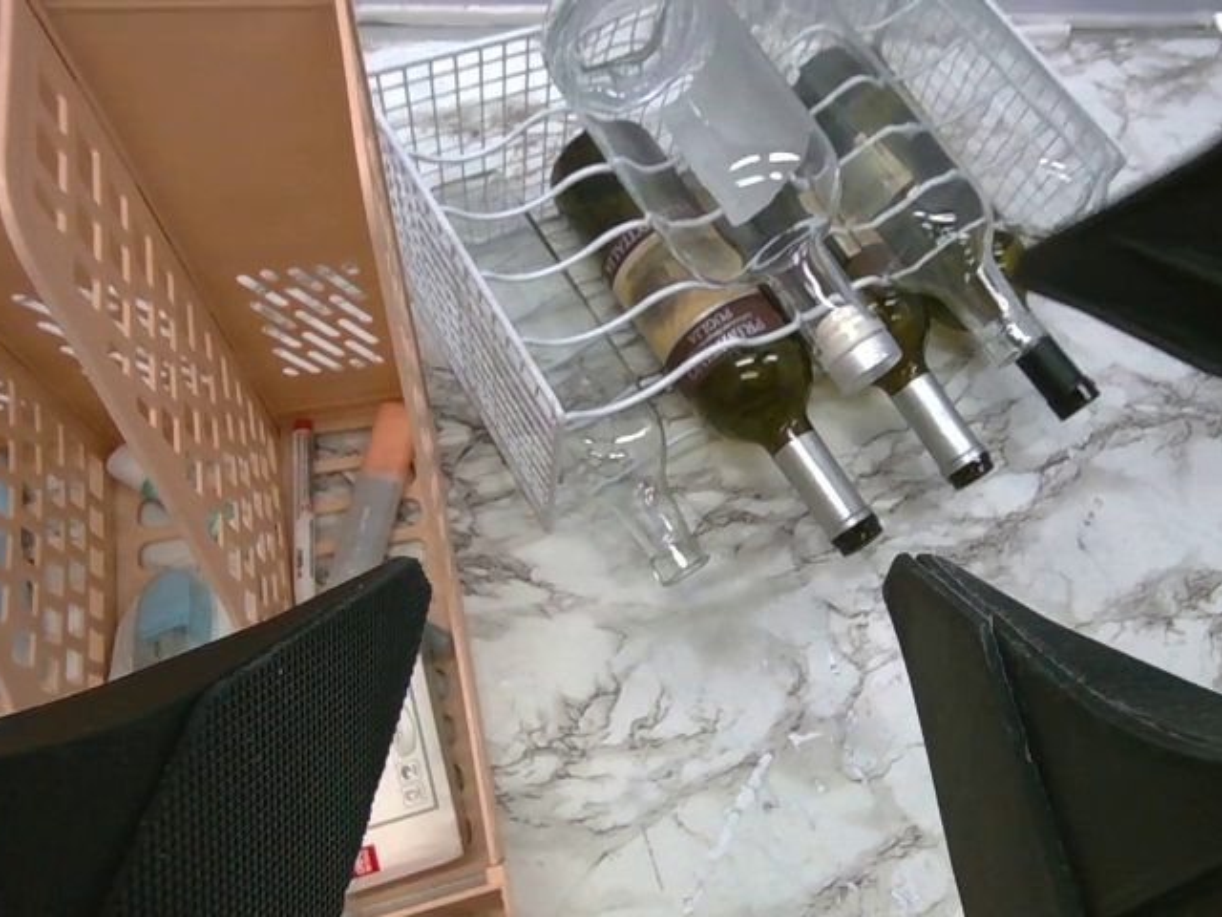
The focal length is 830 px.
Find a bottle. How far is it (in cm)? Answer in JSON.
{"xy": [898, 161], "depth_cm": 50.4}
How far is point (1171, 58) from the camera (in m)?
0.769
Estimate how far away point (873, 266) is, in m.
0.479
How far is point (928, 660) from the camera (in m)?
0.133
